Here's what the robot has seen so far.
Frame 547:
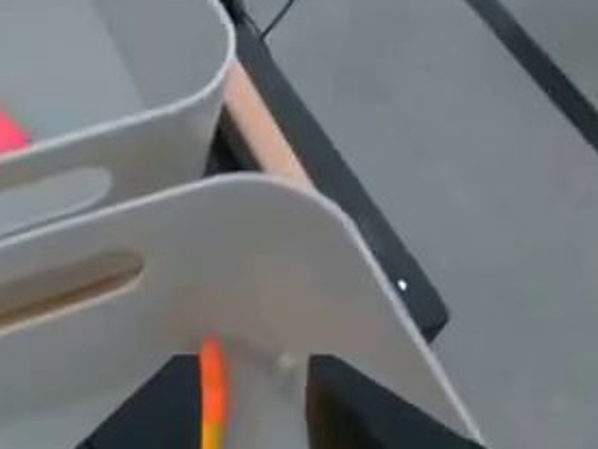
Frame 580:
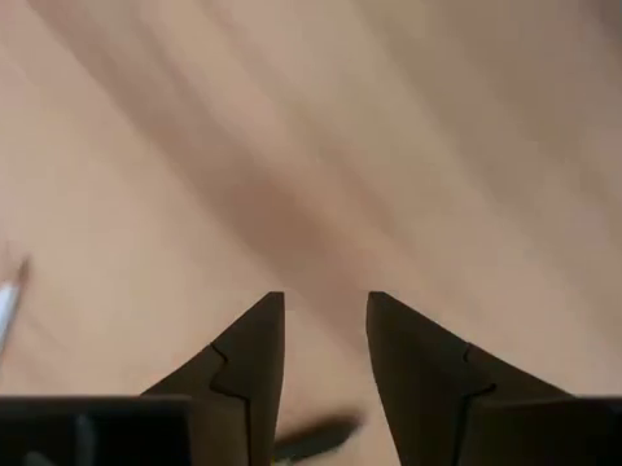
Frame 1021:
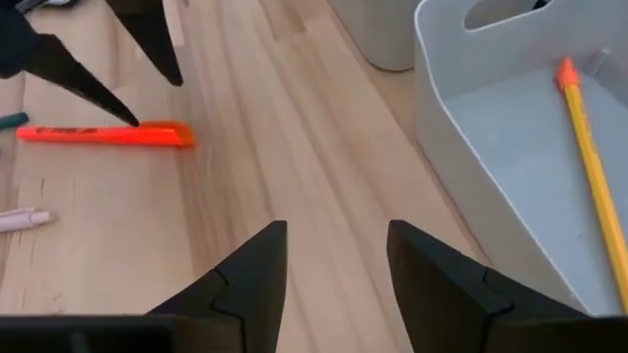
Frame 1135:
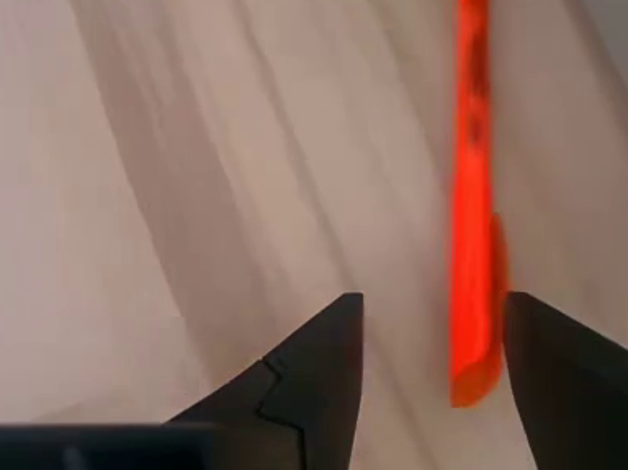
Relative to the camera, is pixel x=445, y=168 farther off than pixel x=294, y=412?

Yes

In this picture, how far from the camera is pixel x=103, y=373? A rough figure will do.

~17 centimetres

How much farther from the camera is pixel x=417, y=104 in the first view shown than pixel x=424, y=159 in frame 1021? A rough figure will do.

117 centimetres

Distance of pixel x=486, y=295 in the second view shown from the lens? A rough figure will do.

~16 centimetres

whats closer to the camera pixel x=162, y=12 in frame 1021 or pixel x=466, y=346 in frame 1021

Pixel x=466, y=346 in frame 1021

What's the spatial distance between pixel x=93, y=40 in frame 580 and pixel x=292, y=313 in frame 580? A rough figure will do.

~13 centimetres

